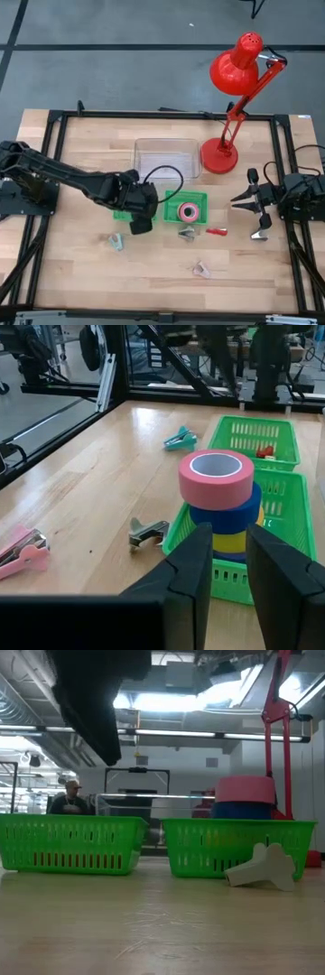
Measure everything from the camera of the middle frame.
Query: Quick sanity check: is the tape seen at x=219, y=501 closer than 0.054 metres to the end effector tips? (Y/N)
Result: N
